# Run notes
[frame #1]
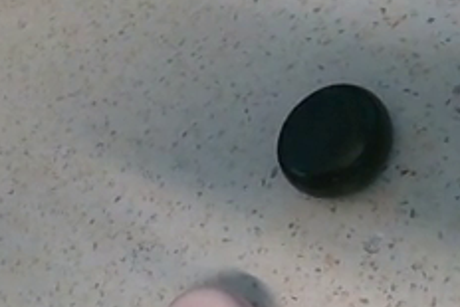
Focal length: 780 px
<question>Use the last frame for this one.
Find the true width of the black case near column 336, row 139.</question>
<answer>Approximately 49 mm</answer>
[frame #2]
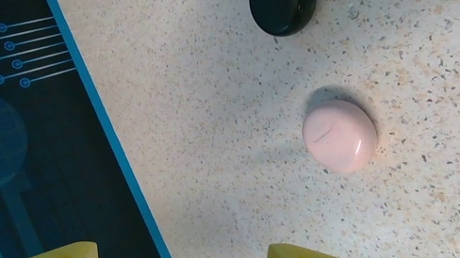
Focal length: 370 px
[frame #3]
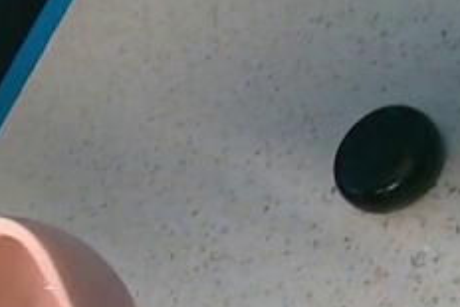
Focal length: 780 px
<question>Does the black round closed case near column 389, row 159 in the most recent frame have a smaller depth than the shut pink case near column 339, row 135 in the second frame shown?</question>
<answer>No</answer>
